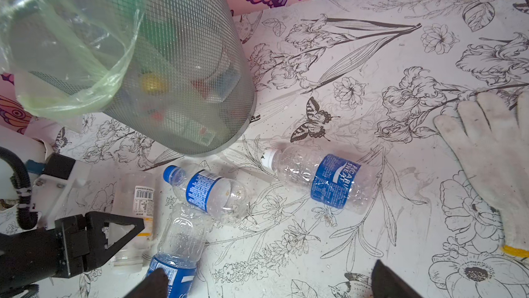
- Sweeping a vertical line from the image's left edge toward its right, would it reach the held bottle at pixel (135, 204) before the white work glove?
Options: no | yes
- yes
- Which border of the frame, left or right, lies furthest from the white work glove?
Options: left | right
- left
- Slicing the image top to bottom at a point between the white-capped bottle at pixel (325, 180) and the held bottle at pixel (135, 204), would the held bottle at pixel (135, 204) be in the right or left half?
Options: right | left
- left
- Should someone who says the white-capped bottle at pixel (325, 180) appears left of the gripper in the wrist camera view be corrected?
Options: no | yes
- yes
